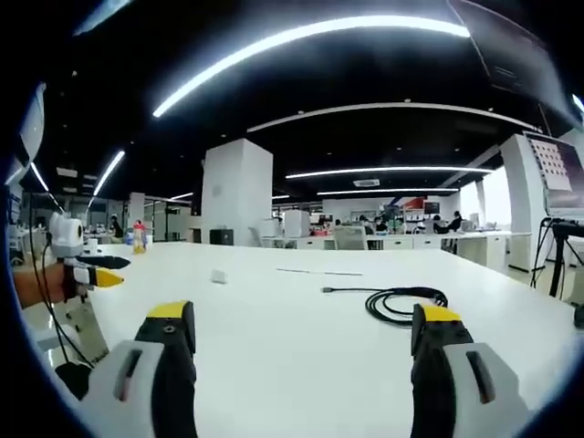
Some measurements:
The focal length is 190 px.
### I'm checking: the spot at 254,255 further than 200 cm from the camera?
no

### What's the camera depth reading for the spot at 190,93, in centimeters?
198 cm

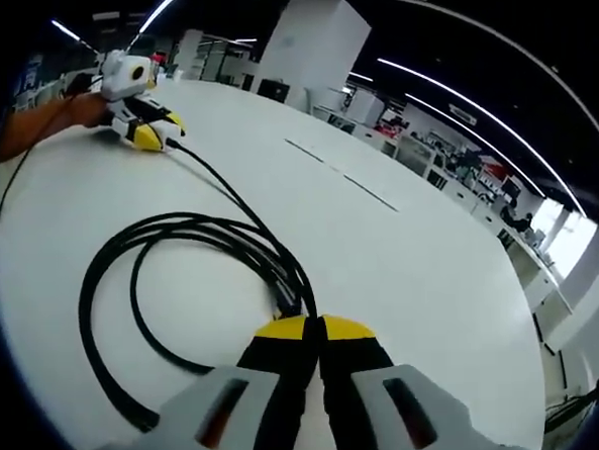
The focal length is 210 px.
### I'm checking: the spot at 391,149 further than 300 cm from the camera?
no

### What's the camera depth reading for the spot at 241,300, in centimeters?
13 cm

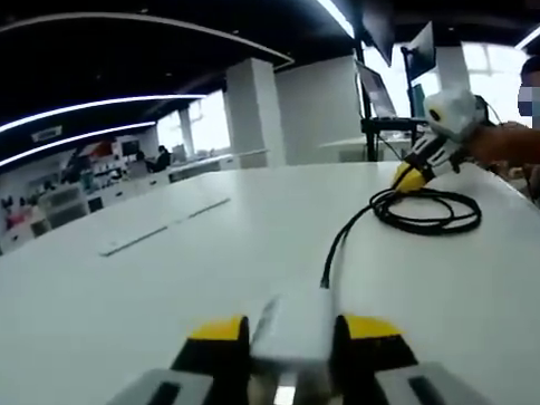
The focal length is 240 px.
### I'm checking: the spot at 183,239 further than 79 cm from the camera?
no

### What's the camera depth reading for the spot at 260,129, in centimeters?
452 cm

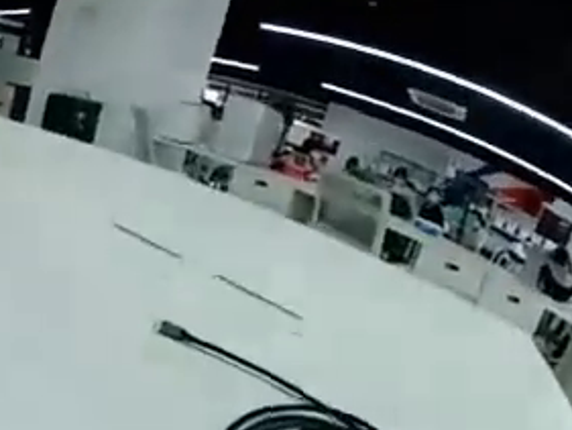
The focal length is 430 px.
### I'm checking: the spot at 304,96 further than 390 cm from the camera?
yes

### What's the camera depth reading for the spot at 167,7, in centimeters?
312 cm

